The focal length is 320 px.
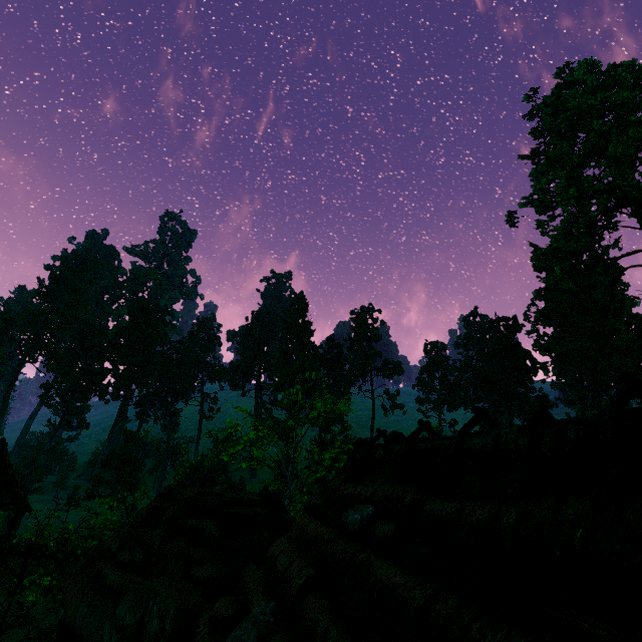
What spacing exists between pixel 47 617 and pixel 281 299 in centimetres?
5763

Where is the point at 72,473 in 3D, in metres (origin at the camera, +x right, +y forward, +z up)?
(-48.48, 62.69, -29.87)

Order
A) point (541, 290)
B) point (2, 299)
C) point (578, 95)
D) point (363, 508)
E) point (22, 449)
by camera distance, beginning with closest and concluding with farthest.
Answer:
point (363, 508) < point (578, 95) < point (541, 290) < point (22, 449) < point (2, 299)

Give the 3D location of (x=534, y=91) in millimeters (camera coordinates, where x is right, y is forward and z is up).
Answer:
(27289, 41094, 29344)

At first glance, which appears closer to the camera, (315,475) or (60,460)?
(315,475)

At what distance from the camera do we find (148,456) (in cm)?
5788

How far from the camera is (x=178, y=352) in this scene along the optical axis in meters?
54.9

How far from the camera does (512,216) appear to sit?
39.9 m

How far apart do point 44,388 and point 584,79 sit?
255ft

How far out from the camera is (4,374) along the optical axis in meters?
71.1

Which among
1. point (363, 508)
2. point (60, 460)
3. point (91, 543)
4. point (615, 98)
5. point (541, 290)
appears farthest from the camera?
point (60, 460)

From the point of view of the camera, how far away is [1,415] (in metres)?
43.8

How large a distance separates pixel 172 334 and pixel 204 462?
4891 centimetres

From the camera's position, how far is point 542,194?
39.3 meters

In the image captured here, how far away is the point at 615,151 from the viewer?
88.4 feet

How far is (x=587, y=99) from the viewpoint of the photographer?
3509cm

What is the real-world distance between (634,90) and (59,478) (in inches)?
3107

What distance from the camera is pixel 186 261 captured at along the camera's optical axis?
78.9 m

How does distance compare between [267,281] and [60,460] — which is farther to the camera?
[267,281]

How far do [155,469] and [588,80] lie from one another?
248 ft

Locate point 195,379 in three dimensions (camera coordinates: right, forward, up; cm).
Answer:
(-2249, 5734, -1048)

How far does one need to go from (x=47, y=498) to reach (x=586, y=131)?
78.5m
